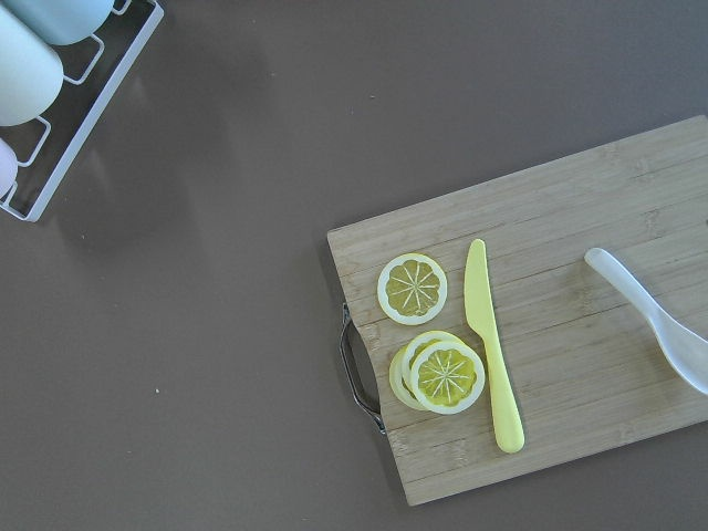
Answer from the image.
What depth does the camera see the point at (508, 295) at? 0.431 m.
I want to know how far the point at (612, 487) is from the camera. 0.427 m.
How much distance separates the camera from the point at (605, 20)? 0.449 m.
